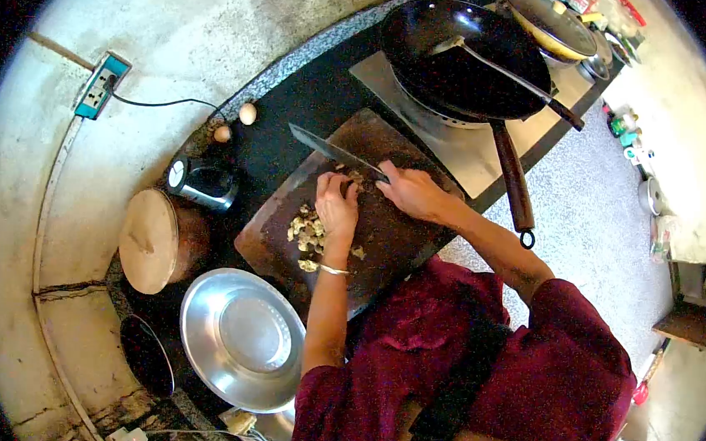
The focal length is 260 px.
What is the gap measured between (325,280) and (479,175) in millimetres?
536

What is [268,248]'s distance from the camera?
0.53 m

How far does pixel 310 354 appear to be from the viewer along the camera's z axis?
0.35 metres

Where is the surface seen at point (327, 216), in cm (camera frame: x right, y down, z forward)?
(-4.4, -0.7, 43.4)

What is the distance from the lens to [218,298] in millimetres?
510

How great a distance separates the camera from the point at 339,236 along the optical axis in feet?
1.41

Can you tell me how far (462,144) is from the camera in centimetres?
66.1

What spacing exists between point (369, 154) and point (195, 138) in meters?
0.44

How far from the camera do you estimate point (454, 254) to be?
4.312ft

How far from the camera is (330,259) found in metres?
0.42

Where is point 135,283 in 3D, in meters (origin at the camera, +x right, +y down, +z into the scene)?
(-0.543, 0.139, 0.447)

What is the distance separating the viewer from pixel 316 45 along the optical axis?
54.1cm

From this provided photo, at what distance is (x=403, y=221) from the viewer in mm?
491

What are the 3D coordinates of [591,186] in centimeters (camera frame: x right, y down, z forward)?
(166.5, -29.9, 118.8)
